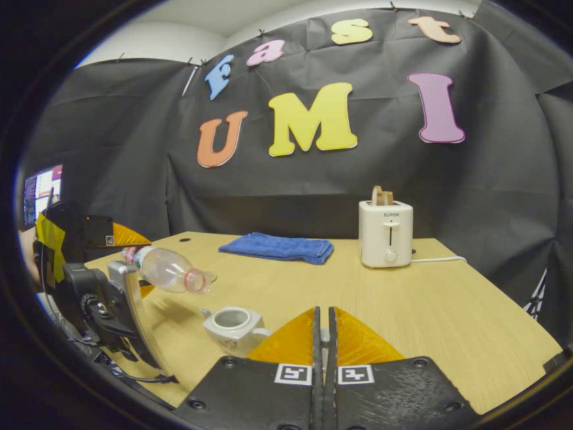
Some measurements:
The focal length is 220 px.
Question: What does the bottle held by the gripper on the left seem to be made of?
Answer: It seems to be made of clear plastic.

Question: Camera-wise, the white toaster @ 385,232 or the folded blue cloth @ 277,246, which is closer?
Answer: the white toaster

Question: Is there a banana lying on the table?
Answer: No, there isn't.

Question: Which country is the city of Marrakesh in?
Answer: Marrakesh is in Morocco.

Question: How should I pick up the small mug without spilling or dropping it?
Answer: Hold it by the handle, keeping it upright.

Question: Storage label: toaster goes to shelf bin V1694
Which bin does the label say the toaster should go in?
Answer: Bin V1694

